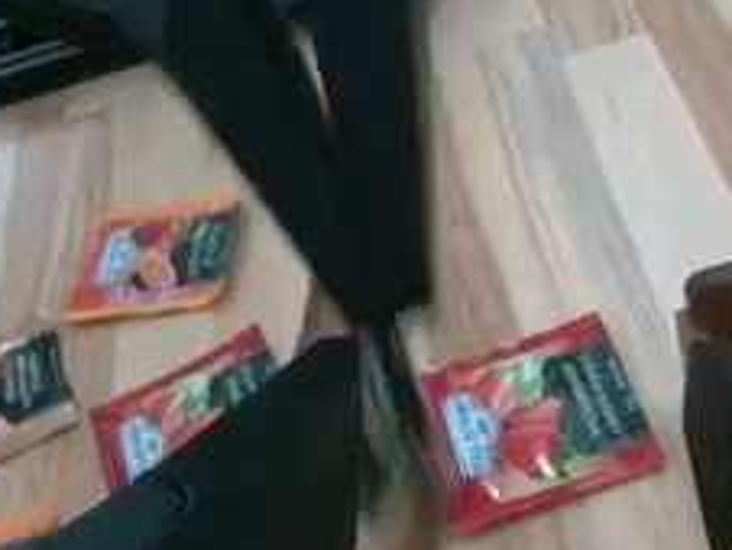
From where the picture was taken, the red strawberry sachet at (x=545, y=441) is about 35.6 cm away.
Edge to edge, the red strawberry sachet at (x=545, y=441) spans 6.6 cm.
